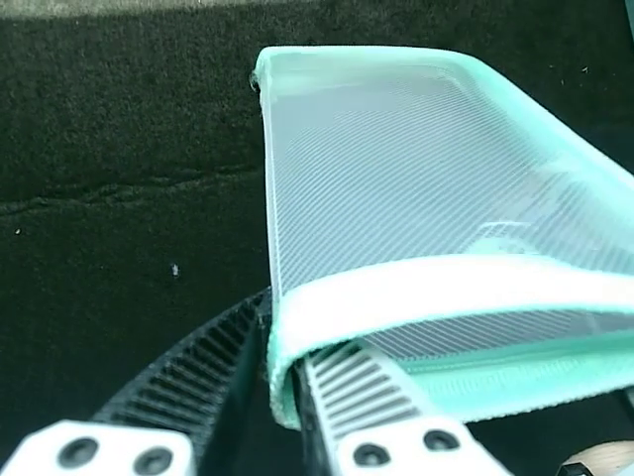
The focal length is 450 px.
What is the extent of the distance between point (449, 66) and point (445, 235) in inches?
3.84

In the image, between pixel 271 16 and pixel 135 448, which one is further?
pixel 271 16

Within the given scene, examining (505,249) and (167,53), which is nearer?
(505,249)

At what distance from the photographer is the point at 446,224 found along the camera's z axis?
17.1cm

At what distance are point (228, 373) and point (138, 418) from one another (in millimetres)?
21

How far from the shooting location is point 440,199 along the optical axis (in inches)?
7.08

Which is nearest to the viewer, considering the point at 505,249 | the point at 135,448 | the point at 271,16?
the point at 135,448

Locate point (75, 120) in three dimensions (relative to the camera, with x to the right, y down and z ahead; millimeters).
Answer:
(-130, -61, 253)

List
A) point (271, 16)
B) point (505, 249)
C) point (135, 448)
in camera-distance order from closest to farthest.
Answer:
point (135, 448) < point (505, 249) < point (271, 16)

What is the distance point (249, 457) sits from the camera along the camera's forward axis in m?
0.279

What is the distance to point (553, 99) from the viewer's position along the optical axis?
0.859 feet

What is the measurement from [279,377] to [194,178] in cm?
17.8

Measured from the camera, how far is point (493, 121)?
20.7 centimetres

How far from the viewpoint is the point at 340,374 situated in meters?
0.093

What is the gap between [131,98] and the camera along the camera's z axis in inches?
9.93

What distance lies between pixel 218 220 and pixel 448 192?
0.135 meters

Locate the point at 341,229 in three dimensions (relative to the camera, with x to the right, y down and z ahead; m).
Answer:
(0.012, 0.000, 0.166)

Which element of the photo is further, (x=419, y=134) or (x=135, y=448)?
(x=419, y=134)

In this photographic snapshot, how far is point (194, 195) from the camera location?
26.0cm

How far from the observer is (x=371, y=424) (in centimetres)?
8.0

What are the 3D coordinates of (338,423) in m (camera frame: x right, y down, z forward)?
(0.005, 0.034, 0.080)

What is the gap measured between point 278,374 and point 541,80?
0.795 feet

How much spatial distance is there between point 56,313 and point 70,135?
0.339ft
